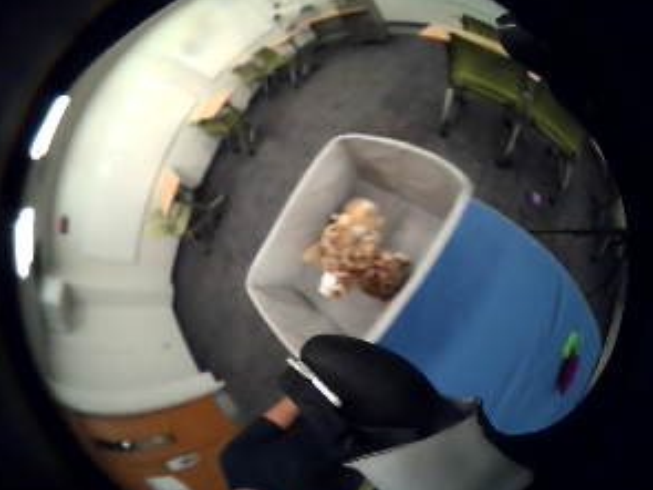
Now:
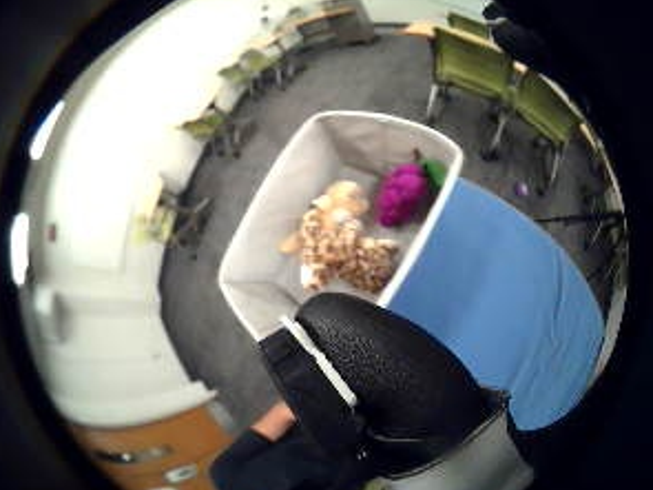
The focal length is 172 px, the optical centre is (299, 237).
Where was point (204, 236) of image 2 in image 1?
[219, 231]
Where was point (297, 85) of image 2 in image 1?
[312, 84]
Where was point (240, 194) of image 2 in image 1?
[255, 191]
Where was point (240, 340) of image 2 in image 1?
[253, 333]
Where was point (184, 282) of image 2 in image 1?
[198, 276]
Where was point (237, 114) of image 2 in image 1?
[252, 111]
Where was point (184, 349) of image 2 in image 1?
[196, 340]
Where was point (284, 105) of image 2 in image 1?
[299, 103]
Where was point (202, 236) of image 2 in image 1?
[217, 231]
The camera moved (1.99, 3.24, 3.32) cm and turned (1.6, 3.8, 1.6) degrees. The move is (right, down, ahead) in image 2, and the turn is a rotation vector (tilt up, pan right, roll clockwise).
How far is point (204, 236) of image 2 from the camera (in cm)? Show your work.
Match in image 1: (219, 231)
Lens distortion: too large to triangulate
Depth by eye ≈ 197.4 cm
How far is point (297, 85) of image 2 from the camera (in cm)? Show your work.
Match in image 1: (312, 84)
Lens distortion: too large to triangulate
Depth by eye ≈ 183.9 cm
